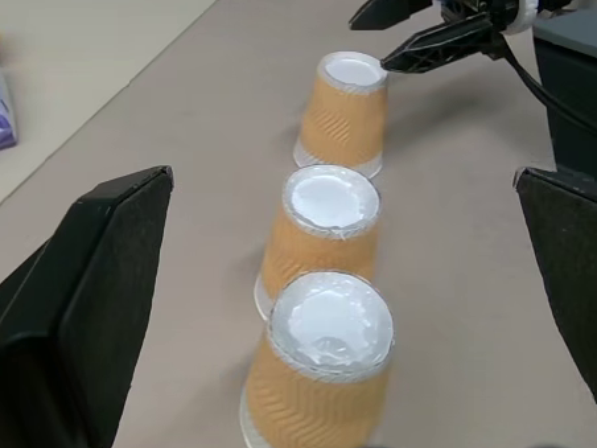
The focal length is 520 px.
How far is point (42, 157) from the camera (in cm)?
39.3
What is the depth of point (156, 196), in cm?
9.4
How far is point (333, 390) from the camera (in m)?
0.200
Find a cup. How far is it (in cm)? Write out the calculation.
Position in the image: (344, 123)
Edges: (308, 106), (384, 118)
Apparent span = √((384 - 308)² + (118 - 106)²) = 77 px
Real span ≈ 5.8 cm
Depth = focal length × real span / apparent span = 520 × 5.8 / 77 = 39.2 cm
